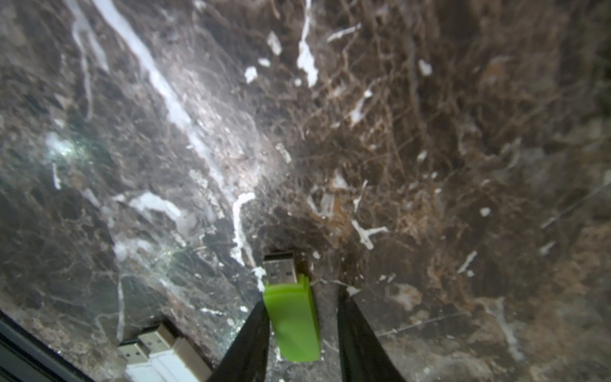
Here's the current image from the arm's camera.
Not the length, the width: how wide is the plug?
In reality, the plug is 1.2 centimeters wide.

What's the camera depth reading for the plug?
The plug lies at roughly 8.1 centimeters from the camera.

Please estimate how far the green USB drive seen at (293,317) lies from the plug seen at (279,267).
The real-world distance between the green USB drive and the plug is approximately 2.2 centimeters.

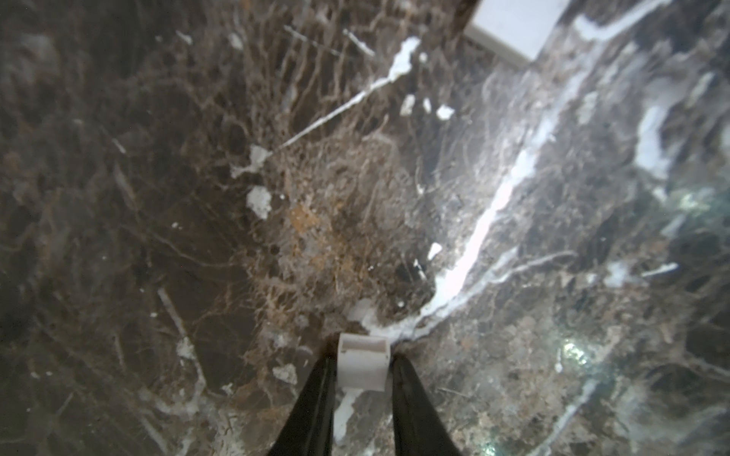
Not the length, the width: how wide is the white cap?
In reality, the white cap is 1.9 centimeters wide.

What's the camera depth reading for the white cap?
The white cap lies at roughly 9.3 centimeters from the camera.

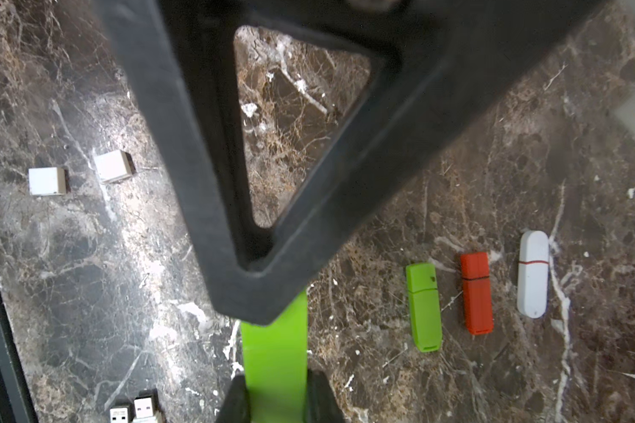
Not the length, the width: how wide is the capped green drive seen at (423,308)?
In reality, the capped green drive seen at (423,308) is 2.2 centimeters wide.

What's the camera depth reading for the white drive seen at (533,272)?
The white drive seen at (533,272) lies at roughly 20.8 centimeters from the camera.

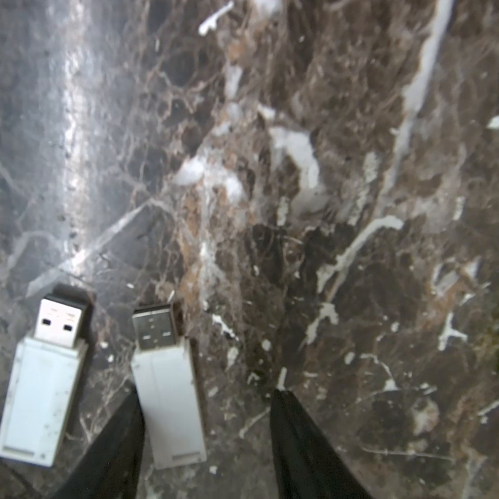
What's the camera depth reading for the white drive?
The white drive lies at roughly 8.9 centimeters from the camera.

